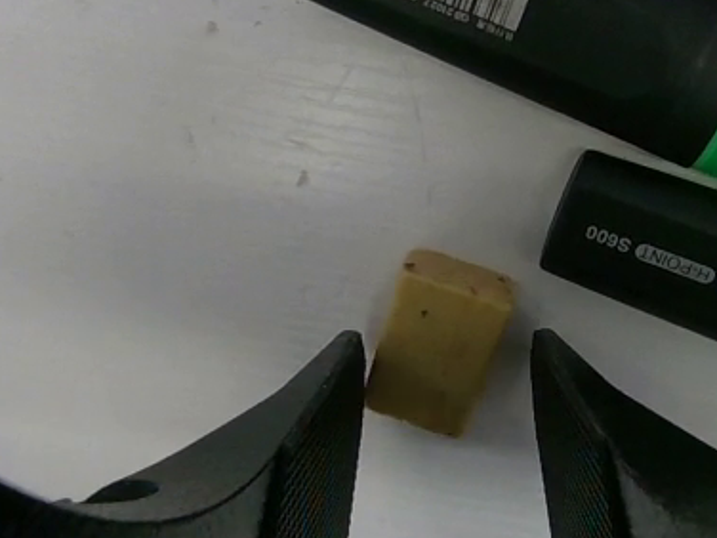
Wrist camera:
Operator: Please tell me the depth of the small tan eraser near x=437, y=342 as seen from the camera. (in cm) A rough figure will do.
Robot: roughly 14 centimeters
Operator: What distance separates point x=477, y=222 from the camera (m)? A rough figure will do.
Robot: roughly 0.14 meters
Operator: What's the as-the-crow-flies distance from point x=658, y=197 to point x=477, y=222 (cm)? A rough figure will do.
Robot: roughly 3 centimeters
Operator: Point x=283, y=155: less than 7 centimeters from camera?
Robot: no
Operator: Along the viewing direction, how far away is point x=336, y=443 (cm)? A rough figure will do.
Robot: roughly 11 centimeters
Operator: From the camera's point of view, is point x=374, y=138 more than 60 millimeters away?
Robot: yes
